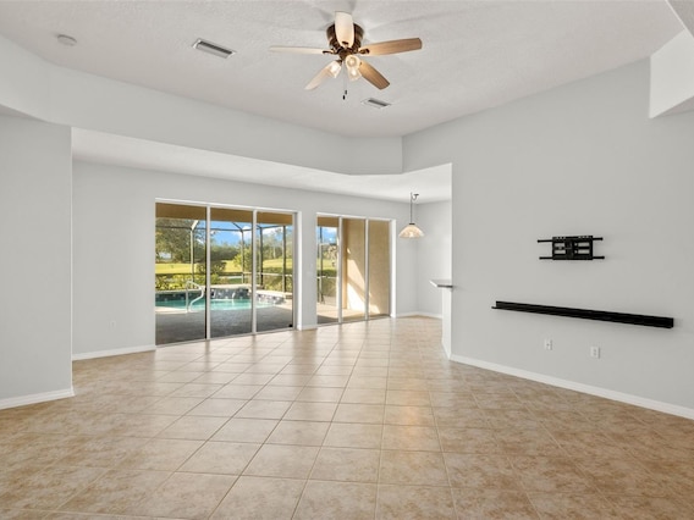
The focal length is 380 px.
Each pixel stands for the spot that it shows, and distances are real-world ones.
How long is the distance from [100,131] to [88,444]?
3.20 m

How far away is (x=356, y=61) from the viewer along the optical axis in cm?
307

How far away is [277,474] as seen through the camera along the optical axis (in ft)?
8.44

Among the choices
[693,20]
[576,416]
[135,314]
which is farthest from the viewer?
[135,314]

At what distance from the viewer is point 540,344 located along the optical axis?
442 cm

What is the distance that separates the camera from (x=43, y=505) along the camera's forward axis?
2.30m

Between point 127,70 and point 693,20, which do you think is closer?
point 693,20

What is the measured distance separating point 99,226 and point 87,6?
3.47m

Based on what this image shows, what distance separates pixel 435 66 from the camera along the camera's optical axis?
389 cm

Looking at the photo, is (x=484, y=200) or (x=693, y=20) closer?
(x=693, y=20)

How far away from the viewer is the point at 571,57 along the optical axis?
363 cm

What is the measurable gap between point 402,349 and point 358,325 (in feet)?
7.35

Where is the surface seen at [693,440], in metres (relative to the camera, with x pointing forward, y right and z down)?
(2.93, 2.73, 1.42)

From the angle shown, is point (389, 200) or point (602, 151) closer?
point (602, 151)

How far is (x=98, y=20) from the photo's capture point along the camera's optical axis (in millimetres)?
3260

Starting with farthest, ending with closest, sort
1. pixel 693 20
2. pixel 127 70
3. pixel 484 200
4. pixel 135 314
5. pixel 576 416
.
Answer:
pixel 135 314
pixel 484 200
pixel 127 70
pixel 576 416
pixel 693 20

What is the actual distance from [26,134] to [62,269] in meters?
1.37

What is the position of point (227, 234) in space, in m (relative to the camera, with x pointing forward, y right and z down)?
(7.05, -2.16, -0.45)

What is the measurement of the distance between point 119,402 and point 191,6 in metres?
3.69

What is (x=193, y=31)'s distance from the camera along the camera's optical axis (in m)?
3.38

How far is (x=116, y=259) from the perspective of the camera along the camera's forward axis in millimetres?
5930

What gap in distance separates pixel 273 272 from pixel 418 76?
475 cm

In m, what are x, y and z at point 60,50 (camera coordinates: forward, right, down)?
(3.78, -2.75, -2.01)
